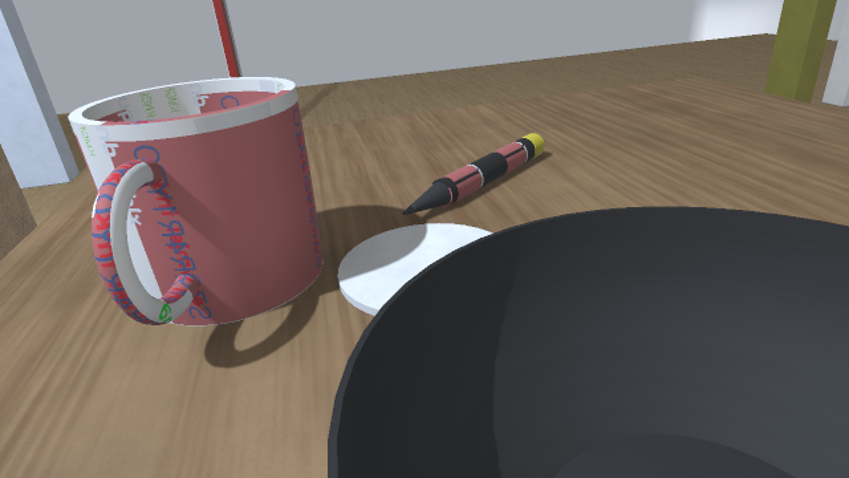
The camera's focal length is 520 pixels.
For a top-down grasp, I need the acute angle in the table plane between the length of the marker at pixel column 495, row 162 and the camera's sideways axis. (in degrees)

Approx. 50 degrees

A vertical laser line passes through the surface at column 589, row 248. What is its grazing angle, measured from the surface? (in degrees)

Approx. 7 degrees

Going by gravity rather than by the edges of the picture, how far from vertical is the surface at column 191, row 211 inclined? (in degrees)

Approx. 1 degree

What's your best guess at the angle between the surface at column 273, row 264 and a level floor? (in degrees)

Approx. 88 degrees

